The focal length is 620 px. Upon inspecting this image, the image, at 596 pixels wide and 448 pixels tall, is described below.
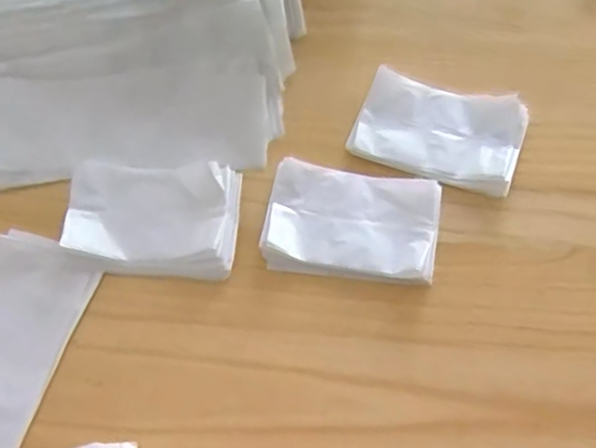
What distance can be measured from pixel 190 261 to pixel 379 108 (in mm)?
198

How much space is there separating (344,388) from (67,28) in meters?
0.363

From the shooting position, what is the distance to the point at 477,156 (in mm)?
496

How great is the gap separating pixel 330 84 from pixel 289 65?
3.9 centimetres

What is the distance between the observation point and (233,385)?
1.464ft

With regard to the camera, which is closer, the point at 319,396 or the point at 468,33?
the point at 319,396

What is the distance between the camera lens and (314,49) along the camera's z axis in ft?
1.821

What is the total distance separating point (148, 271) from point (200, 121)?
0.427 feet

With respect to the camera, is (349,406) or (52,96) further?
(52,96)

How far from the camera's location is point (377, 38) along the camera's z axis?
0.563m

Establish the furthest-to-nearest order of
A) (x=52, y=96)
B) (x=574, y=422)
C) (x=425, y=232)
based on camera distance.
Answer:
1. (x=52, y=96)
2. (x=425, y=232)
3. (x=574, y=422)

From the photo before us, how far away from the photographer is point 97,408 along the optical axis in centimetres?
44.3

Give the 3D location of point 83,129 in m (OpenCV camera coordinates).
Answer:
(-0.175, -0.077, 0.512)

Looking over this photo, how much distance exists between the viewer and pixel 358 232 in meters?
0.476

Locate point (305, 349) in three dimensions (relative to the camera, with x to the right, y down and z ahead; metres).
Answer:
(0.005, 0.091, 0.450)

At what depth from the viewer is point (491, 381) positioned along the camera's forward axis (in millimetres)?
430

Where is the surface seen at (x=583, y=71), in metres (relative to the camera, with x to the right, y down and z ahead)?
(0.243, -0.130, 0.533)

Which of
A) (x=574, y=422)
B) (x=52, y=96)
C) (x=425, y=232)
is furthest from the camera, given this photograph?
(x=52, y=96)

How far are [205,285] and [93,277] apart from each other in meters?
0.086

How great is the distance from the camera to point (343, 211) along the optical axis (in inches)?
19.09

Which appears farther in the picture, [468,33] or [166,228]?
[468,33]

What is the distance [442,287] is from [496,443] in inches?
4.41

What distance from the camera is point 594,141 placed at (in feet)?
1.668
